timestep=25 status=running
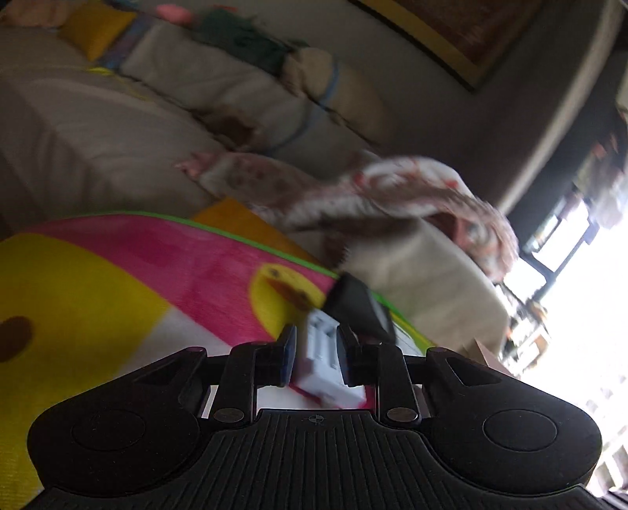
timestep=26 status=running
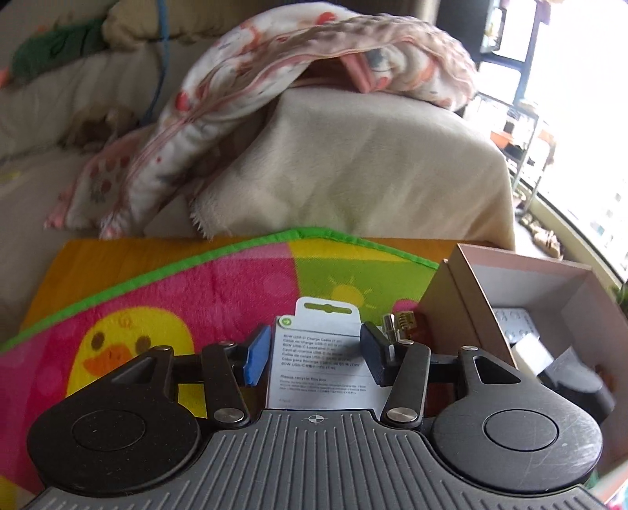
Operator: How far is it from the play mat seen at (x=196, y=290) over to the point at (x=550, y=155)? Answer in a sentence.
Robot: I get 222.2 centimetres.
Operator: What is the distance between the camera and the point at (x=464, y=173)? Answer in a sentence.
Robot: The camera is 26.0 centimetres from the point at (x=464, y=173).
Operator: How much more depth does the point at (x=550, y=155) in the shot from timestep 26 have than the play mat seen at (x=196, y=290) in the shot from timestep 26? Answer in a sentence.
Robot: It's 123.2 centimetres deeper.
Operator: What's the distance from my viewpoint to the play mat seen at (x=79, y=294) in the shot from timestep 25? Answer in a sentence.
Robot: The camera is 11.2 centimetres from the play mat seen at (x=79, y=294) in the shot from timestep 25.
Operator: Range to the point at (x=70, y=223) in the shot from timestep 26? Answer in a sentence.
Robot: It's about 32.7 centimetres away.
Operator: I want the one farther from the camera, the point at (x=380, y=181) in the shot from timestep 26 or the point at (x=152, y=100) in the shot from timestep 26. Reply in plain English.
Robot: The point at (x=152, y=100) in the shot from timestep 26, by depth.
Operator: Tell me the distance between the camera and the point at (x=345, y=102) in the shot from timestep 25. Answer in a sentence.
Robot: I'd estimate 85.2 centimetres.
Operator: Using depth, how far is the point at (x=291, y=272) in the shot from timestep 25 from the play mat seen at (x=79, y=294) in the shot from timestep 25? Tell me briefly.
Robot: Just about 19.9 centimetres.
